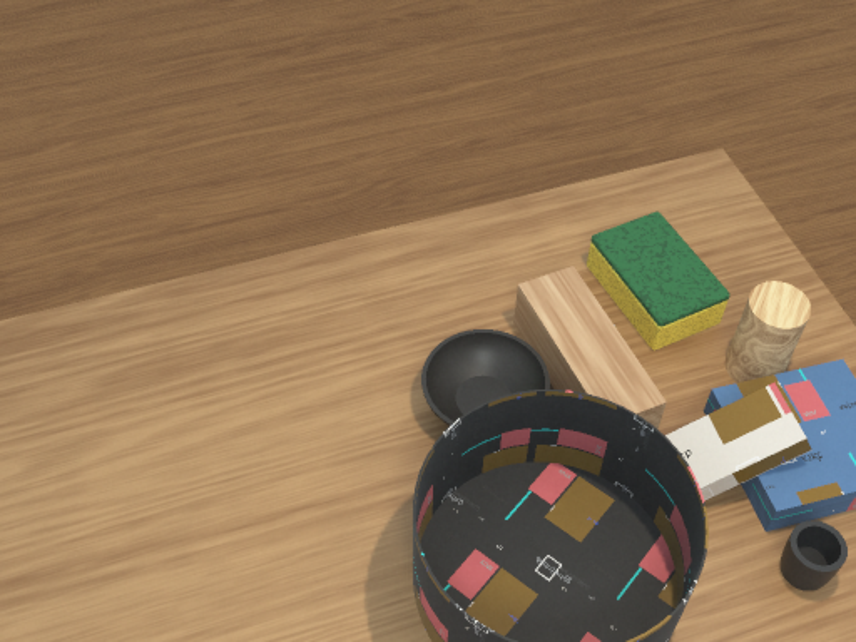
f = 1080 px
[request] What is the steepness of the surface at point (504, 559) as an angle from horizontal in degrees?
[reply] about 0 deg
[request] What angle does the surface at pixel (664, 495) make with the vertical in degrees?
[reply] about 0 deg
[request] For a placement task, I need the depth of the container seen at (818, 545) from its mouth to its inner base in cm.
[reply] about 2.6 cm
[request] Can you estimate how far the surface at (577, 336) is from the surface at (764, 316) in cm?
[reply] about 13.1 cm
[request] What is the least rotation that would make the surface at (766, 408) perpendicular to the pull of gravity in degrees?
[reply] about 28 deg
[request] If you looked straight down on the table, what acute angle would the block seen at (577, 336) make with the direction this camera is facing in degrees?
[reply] about 24 deg
